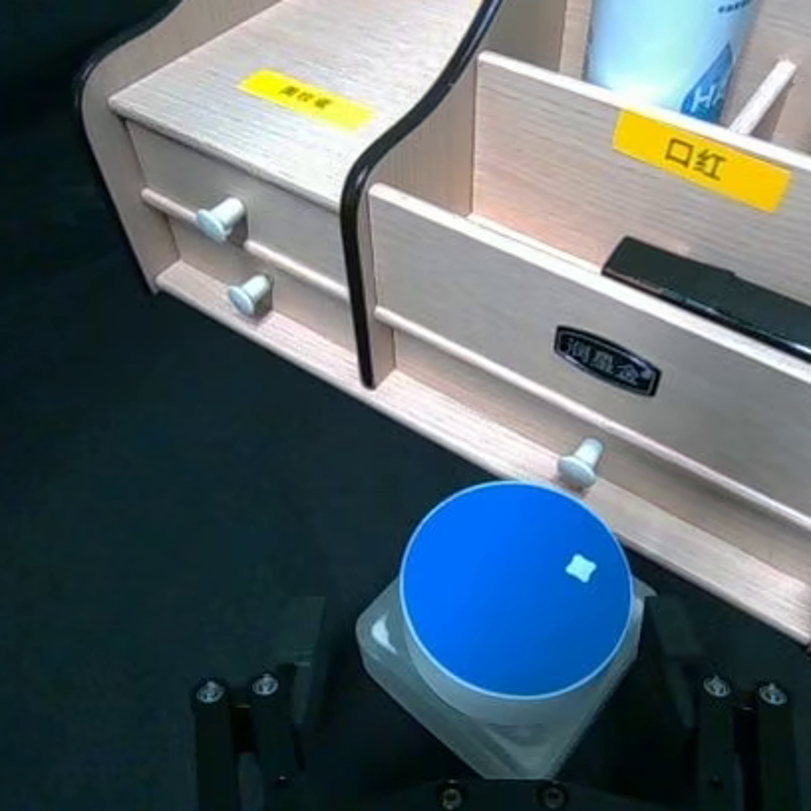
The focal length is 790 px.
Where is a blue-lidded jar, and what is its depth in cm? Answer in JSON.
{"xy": [513, 589], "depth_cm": 17.9}
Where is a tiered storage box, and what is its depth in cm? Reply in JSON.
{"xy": [692, 418], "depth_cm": 20.2}
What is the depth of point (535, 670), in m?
0.167
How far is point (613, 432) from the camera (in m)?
0.223
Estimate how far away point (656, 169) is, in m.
0.225
